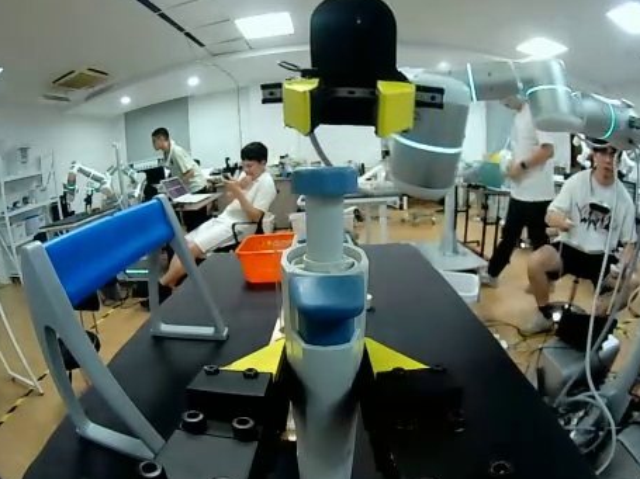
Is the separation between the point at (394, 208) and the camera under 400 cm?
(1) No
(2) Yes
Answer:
1
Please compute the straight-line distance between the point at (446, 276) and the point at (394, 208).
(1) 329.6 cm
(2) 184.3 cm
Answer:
1
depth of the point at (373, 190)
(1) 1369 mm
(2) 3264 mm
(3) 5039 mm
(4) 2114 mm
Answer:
4
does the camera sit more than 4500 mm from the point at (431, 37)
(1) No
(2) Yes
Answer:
1
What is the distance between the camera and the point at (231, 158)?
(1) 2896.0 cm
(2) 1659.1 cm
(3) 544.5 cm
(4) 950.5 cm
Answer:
3
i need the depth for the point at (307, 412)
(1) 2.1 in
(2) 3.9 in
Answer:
2
